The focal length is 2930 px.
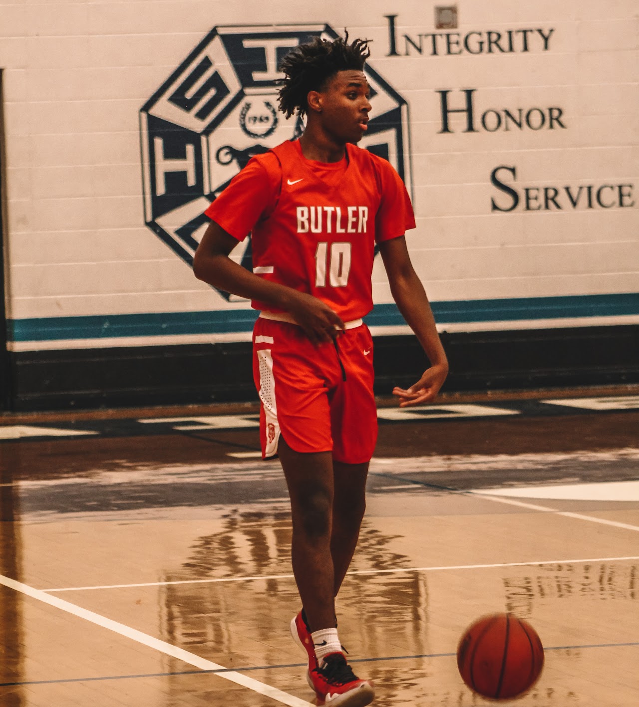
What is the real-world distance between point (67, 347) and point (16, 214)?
1464 millimetres

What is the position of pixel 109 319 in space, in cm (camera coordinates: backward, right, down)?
(-3019, -216, -35)

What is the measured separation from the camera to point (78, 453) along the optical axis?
23.7 metres

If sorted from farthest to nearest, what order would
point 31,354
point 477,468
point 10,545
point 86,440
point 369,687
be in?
point 31,354, point 86,440, point 477,468, point 10,545, point 369,687

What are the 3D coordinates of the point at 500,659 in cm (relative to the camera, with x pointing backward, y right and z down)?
(-909, 56, 95)

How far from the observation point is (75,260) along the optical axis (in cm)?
3000

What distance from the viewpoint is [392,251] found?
10.6 m

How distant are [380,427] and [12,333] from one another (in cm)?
546

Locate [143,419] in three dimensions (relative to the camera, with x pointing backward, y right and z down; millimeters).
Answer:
(-28516, -1710, 640)

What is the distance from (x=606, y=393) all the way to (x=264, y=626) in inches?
755

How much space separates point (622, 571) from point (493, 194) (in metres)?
17.8

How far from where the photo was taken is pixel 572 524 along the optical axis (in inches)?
634

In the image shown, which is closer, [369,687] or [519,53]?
[369,687]

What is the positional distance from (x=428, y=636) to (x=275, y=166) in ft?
7.25

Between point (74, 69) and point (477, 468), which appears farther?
point (74, 69)

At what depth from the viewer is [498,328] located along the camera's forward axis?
102ft

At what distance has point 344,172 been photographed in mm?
10187

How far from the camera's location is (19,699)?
977 cm

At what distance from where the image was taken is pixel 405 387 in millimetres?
32000

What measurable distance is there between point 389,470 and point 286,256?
35.5 ft

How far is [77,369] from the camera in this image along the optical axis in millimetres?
30156

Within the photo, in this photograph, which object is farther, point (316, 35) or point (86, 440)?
point (316, 35)

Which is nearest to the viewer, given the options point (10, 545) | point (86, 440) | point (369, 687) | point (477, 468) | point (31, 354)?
point (369, 687)
